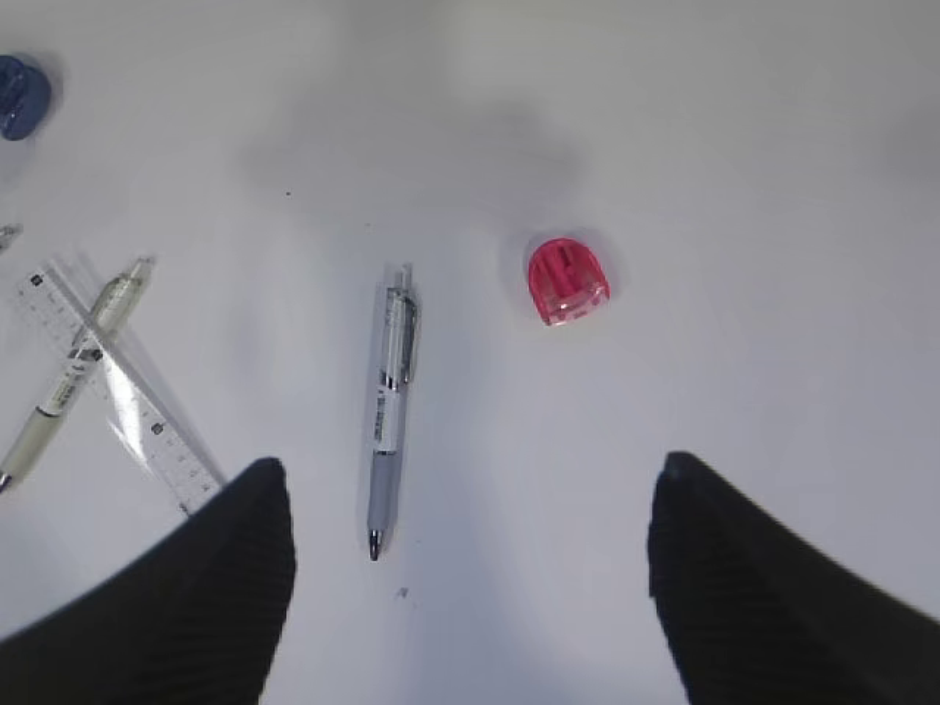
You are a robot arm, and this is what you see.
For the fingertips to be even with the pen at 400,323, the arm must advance 24 cm.
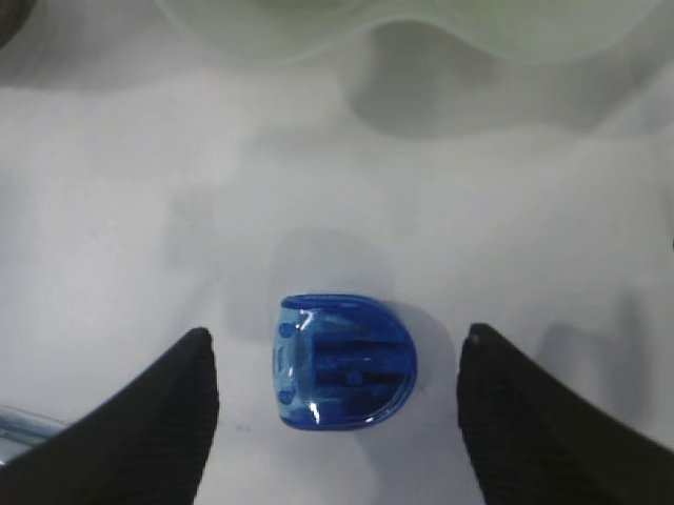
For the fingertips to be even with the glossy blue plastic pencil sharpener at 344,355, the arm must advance 2 cm.
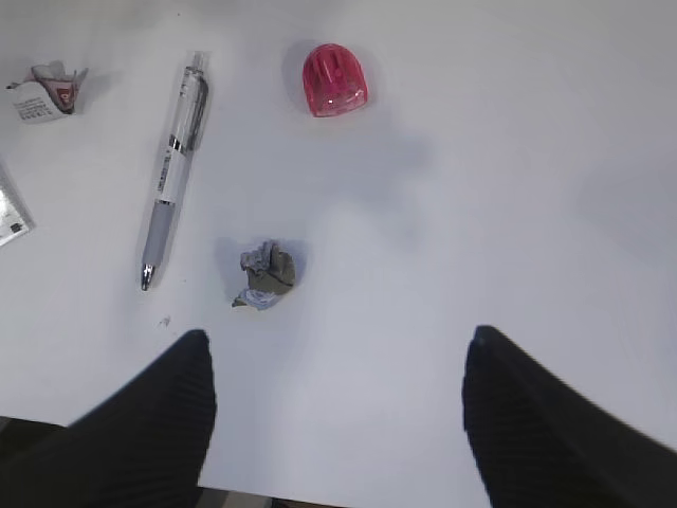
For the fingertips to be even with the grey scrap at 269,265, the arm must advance 17 cm.
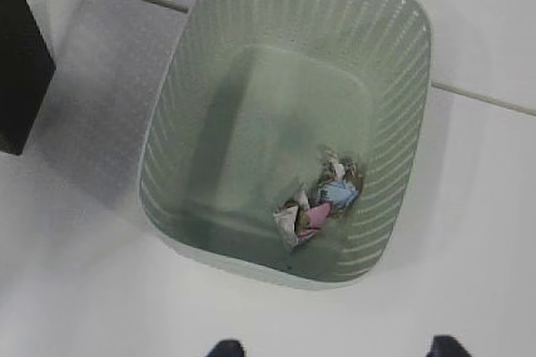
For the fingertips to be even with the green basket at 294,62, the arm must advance 39 cm.
